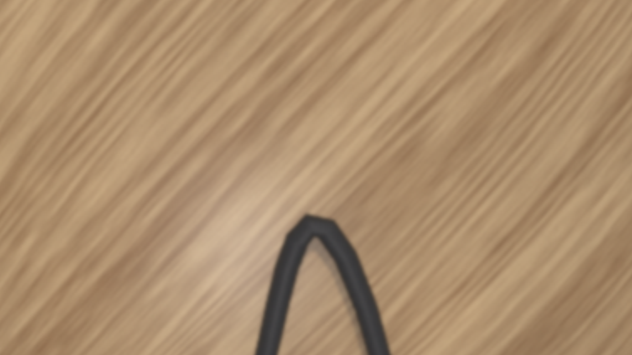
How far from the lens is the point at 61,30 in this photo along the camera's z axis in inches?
5.29

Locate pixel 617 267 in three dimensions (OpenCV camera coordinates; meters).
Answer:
(0.104, 0.031, 0.167)

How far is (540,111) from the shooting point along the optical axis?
15.3 cm

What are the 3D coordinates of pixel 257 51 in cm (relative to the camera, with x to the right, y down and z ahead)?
(-1.5, -3.3, 14.1)

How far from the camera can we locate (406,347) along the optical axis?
164 mm

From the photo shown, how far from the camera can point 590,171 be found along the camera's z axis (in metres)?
0.159

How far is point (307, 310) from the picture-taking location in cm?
15.8

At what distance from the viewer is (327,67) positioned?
144mm

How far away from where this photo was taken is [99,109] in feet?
0.459

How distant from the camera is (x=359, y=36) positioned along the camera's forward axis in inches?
5.64

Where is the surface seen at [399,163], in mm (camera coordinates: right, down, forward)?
(23, -4, 152)

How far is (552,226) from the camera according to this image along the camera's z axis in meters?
0.161
